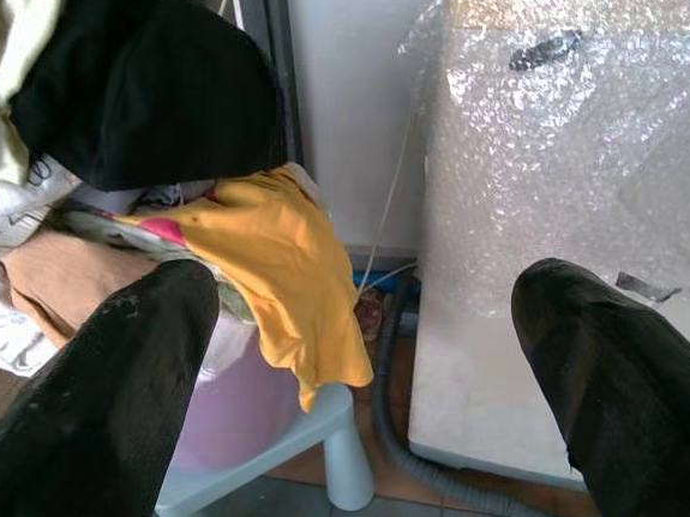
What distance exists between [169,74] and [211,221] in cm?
11.0

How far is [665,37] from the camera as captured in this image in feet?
1.143

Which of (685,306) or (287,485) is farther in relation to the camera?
(287,485)

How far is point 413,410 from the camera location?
0.802 m

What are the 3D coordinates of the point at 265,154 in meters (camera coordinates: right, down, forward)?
(-0.058, -0.076, 0.356)

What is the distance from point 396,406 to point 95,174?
798mm

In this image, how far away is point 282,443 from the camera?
64.3 cm

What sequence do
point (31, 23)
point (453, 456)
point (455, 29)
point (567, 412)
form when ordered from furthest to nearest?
1. point (453, 456)
2. point (455, 29)
3. point (31, 23)
4. point (567, 412)

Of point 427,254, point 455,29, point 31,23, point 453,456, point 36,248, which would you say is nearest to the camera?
point 31,23

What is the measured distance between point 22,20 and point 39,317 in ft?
0.624

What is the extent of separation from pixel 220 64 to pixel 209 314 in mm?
264

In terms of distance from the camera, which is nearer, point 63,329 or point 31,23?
point 31,23

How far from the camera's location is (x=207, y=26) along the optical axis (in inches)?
12.66

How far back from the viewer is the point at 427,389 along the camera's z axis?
2.447ft

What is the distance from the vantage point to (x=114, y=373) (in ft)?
0.203

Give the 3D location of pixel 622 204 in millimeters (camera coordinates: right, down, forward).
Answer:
(230, -45, 409)

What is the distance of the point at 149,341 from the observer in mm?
69

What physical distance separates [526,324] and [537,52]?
1.133 feet

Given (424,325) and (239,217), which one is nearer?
(239,217)

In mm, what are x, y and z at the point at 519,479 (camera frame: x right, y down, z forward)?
(307, 389, 865)

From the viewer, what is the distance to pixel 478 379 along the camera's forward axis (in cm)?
68.0

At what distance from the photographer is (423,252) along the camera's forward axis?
1.796 ft

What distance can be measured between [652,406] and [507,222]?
40.5 centimetres
